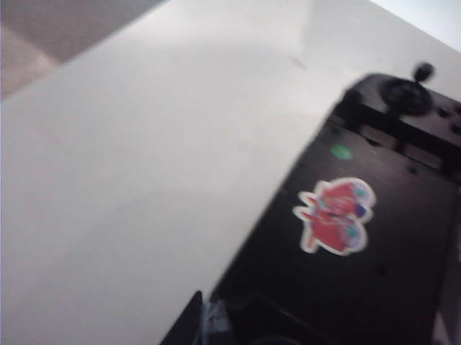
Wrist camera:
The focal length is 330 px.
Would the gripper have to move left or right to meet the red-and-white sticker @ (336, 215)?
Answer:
The answer is right.
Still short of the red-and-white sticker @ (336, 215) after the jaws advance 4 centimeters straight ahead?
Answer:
Yes
